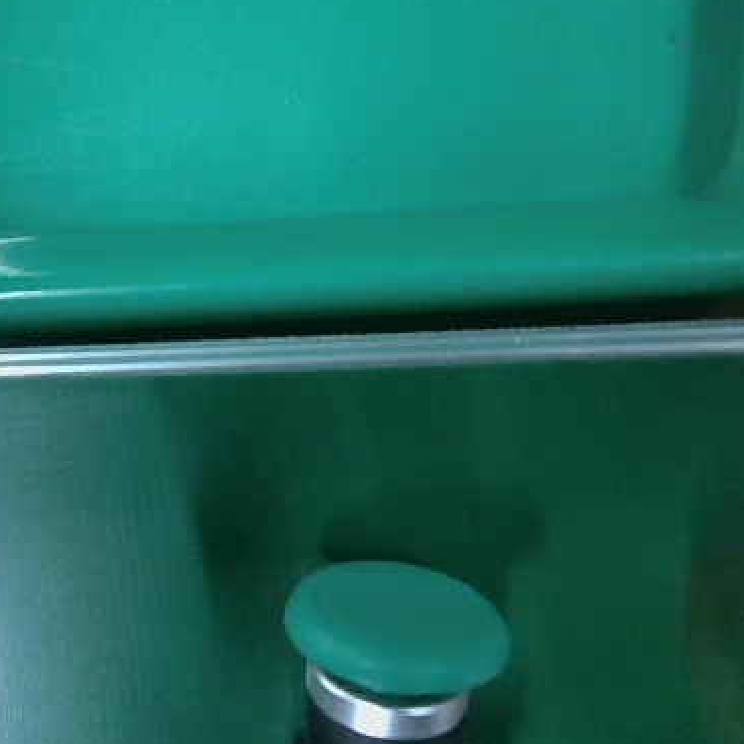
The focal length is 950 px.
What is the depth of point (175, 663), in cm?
18.7
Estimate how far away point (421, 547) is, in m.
0.178
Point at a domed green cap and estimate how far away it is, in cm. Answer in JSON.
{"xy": [397, 629], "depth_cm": 16.3}
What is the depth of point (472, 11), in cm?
21.1
